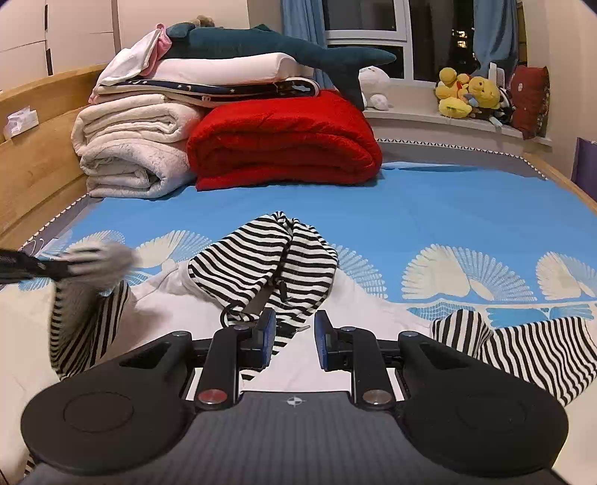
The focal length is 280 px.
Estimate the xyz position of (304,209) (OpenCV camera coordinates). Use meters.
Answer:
(0.022, -0.101, 0.682)

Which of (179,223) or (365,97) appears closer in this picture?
(179,223)

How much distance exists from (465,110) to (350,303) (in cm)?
114.4

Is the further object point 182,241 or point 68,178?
point 68,178

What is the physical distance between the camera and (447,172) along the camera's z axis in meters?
0.826

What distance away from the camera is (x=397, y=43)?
4.897ft

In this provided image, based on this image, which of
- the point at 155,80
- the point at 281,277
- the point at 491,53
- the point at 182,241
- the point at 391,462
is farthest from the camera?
the point at 491,53

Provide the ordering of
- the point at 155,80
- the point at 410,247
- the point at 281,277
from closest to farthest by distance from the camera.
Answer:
the point at 281,277 < the point at 410,247 < the point at 155,80

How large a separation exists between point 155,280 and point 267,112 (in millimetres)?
512

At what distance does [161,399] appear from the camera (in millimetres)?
52

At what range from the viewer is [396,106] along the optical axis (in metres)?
1.171

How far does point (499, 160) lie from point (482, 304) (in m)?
0.929

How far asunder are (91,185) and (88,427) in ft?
4.108

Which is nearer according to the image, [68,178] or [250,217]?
[250,217]

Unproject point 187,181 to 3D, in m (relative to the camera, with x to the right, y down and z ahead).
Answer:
(-0.369, -0.236, 0.883)

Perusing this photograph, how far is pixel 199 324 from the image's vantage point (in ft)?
1.317

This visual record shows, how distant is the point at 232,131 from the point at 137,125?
1.300 ft

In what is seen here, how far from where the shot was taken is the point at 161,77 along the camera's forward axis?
0.760m

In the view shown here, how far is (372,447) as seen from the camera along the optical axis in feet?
0.137

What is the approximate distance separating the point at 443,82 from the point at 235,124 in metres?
1.129

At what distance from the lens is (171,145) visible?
0.813 meters

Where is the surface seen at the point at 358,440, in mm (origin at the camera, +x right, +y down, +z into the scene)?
(12, 36, 44)

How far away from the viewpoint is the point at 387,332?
35.9 cm
